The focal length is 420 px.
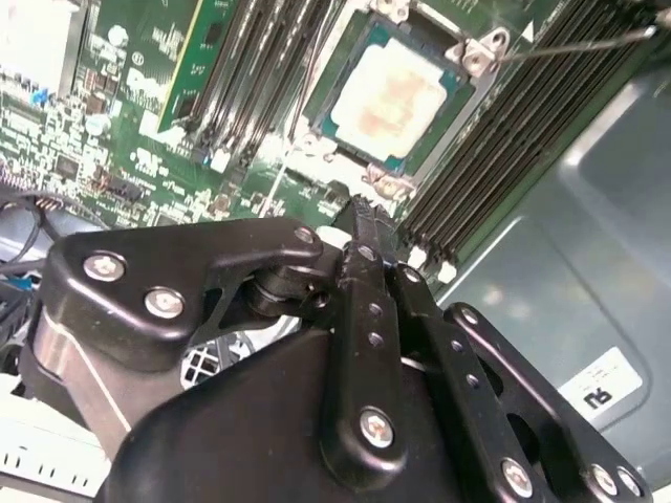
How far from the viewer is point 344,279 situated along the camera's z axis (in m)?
0.104

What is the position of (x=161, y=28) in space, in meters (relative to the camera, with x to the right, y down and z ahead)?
(-0.076, -0.098, 0.183)

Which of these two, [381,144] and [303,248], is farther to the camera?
[381,144]

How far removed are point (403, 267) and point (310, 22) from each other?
0.390 feet

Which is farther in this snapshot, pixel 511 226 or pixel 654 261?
pixel 511 226

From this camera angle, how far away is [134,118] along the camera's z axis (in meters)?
0.206

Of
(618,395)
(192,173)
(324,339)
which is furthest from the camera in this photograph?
(192,173)

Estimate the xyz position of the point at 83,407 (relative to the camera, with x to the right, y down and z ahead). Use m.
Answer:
(-0.040, 0.025, 0.066)

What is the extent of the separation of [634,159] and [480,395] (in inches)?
5.90

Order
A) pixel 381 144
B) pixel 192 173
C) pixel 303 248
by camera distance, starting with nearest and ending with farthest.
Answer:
pixel 303 248 → pixel 381 144 → pixel 192 173

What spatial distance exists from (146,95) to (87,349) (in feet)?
0.557

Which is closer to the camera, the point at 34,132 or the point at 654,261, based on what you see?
the point at 654,261

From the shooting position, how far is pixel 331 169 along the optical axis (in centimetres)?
21.1

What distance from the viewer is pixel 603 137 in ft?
0.643

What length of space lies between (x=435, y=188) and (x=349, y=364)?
164mm

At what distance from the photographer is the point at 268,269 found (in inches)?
4.14

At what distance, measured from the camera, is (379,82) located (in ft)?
0.608

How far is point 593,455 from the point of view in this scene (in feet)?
0.278

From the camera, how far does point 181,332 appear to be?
0.219ft

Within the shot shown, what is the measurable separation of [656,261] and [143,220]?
24.3 centimetres

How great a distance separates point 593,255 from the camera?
6.60 inches

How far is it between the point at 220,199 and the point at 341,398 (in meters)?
0.183

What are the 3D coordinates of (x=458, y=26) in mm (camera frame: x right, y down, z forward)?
(54, -96, 177)
